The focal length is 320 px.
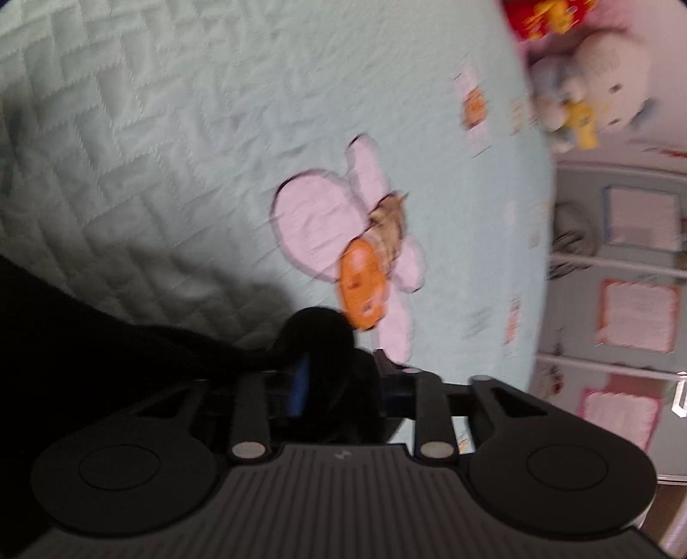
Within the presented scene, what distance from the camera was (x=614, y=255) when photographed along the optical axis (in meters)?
1.563

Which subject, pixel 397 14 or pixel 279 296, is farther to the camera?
pixel 397 14

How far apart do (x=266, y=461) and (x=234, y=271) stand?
86 mm

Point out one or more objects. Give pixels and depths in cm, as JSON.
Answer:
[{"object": "pale green quilted bedspread", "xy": [171, 128], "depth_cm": 9.5}]

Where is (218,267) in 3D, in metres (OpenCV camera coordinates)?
(-0.050, -0.005, 0.120)

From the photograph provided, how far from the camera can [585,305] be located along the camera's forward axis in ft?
5.543

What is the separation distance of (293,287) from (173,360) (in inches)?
2.87

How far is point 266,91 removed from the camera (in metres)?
0.121

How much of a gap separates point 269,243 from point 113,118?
84mm

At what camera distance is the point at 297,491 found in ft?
0.160

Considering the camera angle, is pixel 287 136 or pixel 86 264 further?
pixel 287 136

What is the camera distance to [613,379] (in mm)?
1469

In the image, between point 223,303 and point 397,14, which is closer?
point 223,303

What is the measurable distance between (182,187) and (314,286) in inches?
3.14

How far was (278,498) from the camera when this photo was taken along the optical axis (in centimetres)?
4.7

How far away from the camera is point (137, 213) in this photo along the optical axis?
93mm

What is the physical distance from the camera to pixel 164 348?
3.26 inches

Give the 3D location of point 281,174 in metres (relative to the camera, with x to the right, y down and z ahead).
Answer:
(-0.028, -0.047, 0.135)
